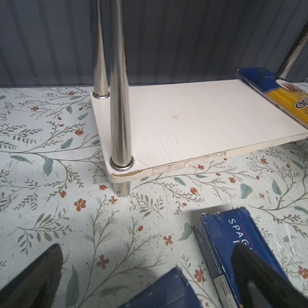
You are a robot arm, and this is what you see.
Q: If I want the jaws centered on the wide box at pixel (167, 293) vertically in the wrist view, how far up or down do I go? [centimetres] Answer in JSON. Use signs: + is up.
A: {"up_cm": -5.7}
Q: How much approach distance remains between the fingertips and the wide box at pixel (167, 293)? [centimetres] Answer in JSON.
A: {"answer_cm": 1.0}
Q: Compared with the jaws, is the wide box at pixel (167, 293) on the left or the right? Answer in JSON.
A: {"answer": "right"}
